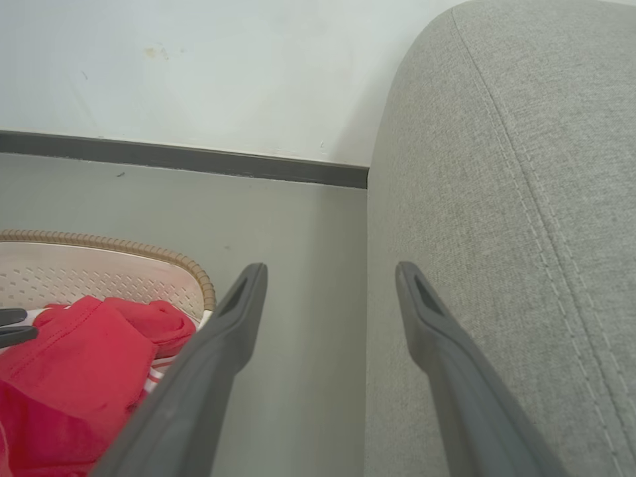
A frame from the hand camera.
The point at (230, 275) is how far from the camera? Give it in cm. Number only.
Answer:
48.3
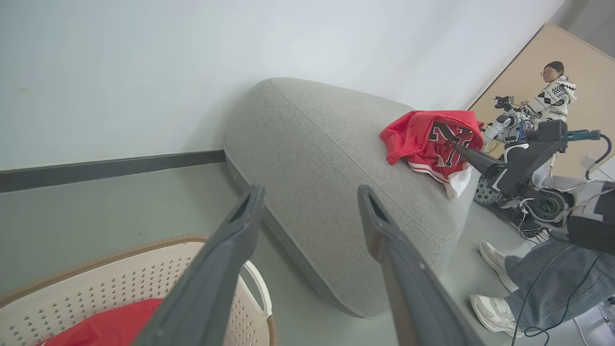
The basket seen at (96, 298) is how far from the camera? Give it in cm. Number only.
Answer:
29.6
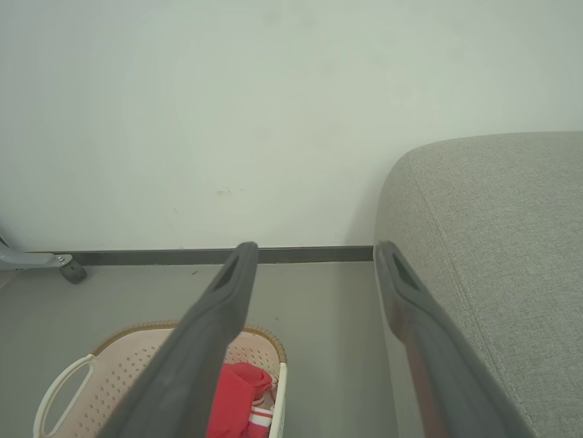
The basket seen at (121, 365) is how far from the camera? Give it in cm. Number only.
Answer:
47.0
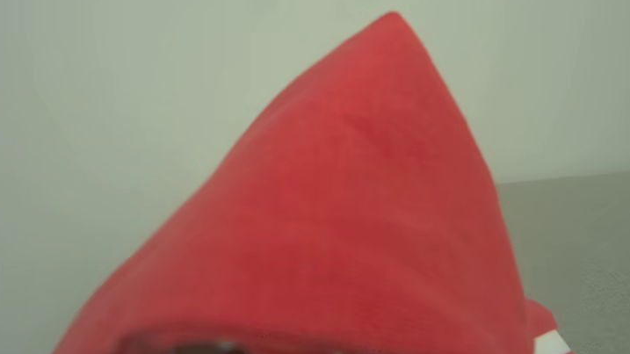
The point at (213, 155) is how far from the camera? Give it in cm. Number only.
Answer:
58.3
